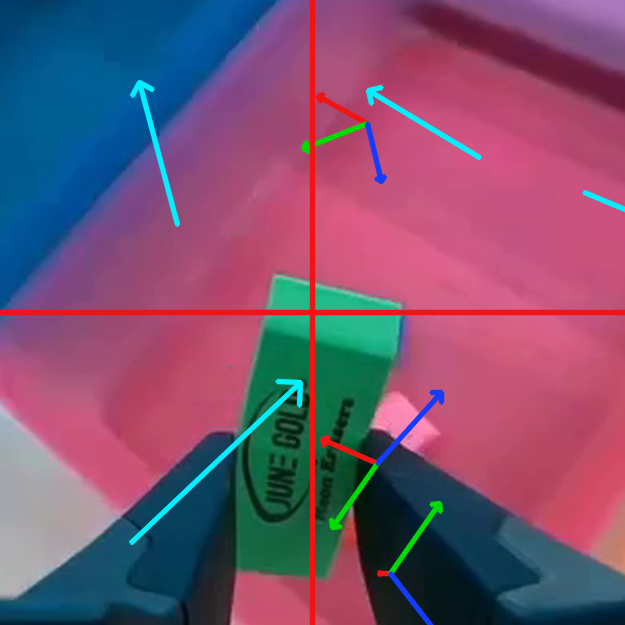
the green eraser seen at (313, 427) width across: 17 mm.
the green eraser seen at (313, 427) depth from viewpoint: 95 mm.
